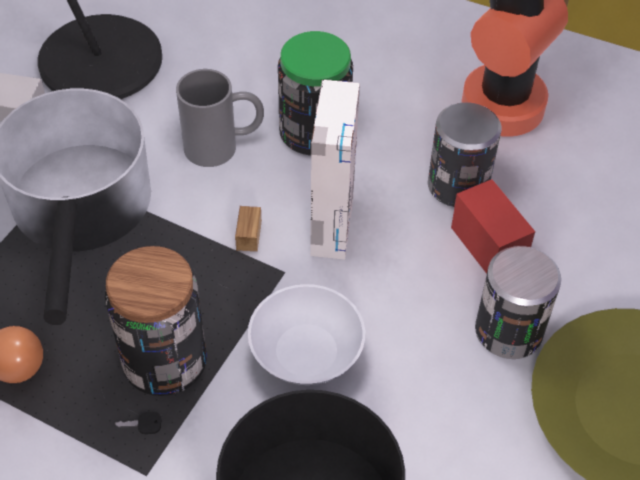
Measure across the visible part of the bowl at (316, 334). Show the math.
Actual span ≈ 12.1 cm
Edge pixels: (248, 334), (364, 334)
Span in the image = 364 - 248 = 116 px
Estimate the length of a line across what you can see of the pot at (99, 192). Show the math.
Actual span ≈ 15.9 cm
Edge pixels: (15, 220), (149, 177)
Span in the image = √((149 - 15)² + (220 - 177)²) = 141 px
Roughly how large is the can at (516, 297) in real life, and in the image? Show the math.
Actual span ≈ 12.4 cm
Edge pixels: (498, 355), (533, 248)
Span in the image = √((533 - 498)² + (355 - 248)²) = 113 px
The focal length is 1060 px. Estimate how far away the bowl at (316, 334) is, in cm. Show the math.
Distance from the camera = focal length · actual span / span in the image = 1060 · 12.1 / 116 = 110.6 cm
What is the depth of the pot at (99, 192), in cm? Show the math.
Distance from the camera = focal length · actual span / span in the image = 1060 · 15.9 / 141 = 119.5 cm
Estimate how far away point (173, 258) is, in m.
1.03
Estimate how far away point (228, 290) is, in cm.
118.8
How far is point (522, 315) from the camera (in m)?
1.07
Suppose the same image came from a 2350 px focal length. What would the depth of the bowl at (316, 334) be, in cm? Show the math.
Distance from the camera = focal length · actual span / span in the image = 2350 · 12.1 / 116 = 245.1 cm
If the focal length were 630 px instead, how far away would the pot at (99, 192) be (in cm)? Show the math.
Distance from the camera = focal length · actual span / span in the image = 630 · 15.9 / 141 = 71.0 cm
